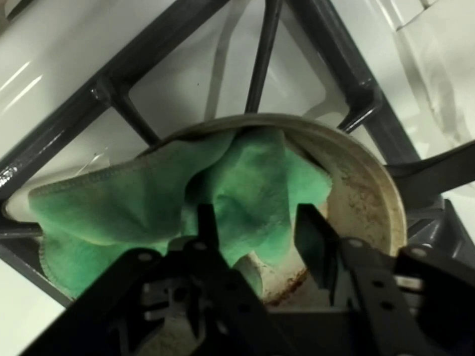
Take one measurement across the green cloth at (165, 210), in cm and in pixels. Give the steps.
Real span: about 15.4 cm
Opposite edges: (43, 230), (330, 184)
Apparent span = sqrt((330 - 43)^2 + (230 - 184)^2) = 291 px
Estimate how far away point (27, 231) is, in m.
0.215
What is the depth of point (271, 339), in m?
0.076
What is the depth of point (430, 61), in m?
0.238
